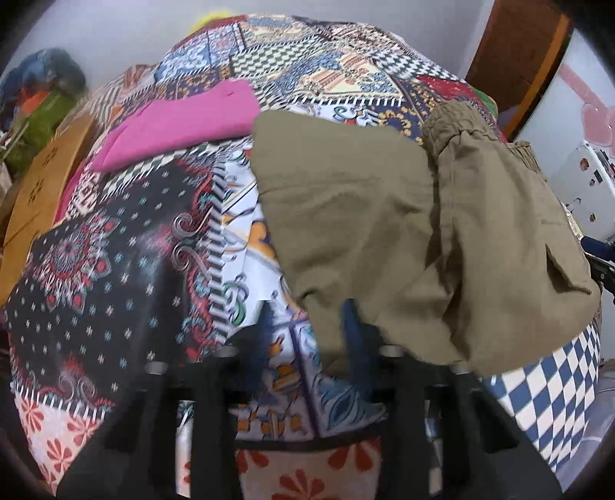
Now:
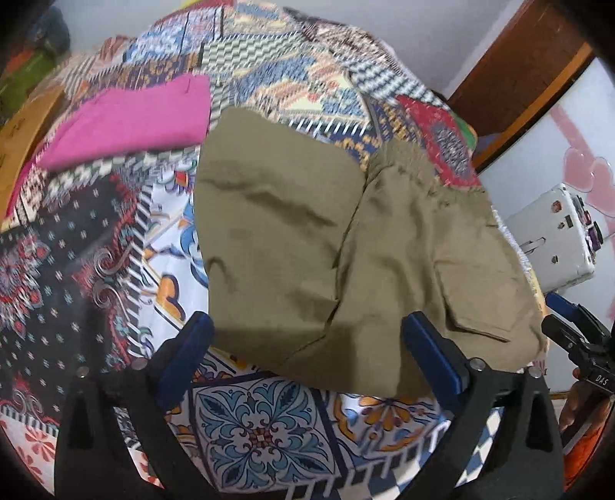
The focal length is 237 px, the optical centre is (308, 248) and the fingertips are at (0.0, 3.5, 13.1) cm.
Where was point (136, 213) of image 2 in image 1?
[213, 182]
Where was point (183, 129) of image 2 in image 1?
[238, 121]
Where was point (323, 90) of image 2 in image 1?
[357, 75]
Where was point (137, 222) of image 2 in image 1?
[215, 190]
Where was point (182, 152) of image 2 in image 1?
[242, 139]
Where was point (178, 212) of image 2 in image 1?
[252, 181]
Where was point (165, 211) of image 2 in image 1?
[239, 182]
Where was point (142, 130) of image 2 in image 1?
[198, 126]
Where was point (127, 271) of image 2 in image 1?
[207, 235]
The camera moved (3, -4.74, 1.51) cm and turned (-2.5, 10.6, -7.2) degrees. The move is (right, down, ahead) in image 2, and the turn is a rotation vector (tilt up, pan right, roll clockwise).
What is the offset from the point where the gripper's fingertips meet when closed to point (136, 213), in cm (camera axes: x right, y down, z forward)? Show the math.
In image 1: (213, 182)
Lens distortion: large, but it mostly cancels out here
With the camera's turn undone = (213, 182) rotated by (2.5, -10.6, 7.2) degrees = (167, 148)
Shift in y = 148 - 213 = -65 px
Pixels from centre = 148 - 248 = -100 px
Depth = (focal length * move down - pixels from centre * move ahead) / shift = (237 * (-4.74) - (-100) * 1.51) / (-65) = (-1123.38 - (-151)) / (-65) = -972.38 / (-65) = 15.0 cm
Right of the camera ~ -13.7 cm
Down from the camera ~ -2.8 cm
From the fingertips = (right, down, depth) - fingertips = (-13.7, -2.8, 15.0) - (0.0, 3.5, 13.1) = (-13.7, -6.3, 1.9) cm
Is that point where the fingertips would close? no
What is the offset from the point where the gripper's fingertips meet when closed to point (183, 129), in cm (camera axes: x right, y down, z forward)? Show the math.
In image 1: (238, 121)
Lens distortion: large, but it mostly cancels out here
With the camera's turn undone = (238, 121) rotated by (2.5, -10.6, 7.2) degrees = (204, 86)
Shift in y = 86 - 129 = -43 px
Pixels from centre = 86 - 248 = -162 px
Depth = (focal length * move down - pixels from centre * move ahead) / shift = (237 * (-4.74) - (-162) * 1.51) / (-43) = (-1123.38 - (-244.62)) / (-43) = -878.76 / (-43) = 20.4 cm
Right of the camera ~ -13.4 cm
Down from the camera ~ -12.8 cm
From the fingertips = (right, down, depth) - fingertips = (-13.4, -12.8, 20.4) - (0.0, 3.5, 13.1) = (-13.4, -16.3, 7.3) cm
Is that point where the fingertips would close? no
